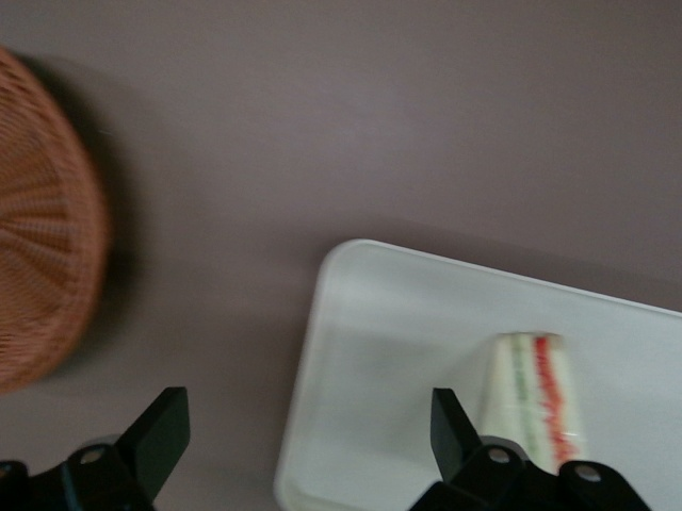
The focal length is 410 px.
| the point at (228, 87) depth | 32cm |
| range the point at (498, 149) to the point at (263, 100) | 18cm |
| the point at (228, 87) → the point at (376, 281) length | 19cm |
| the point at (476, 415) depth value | 35cm |
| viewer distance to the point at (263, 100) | 32cm |
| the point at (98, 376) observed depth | 38cm |
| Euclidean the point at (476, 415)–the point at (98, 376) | 34cm |
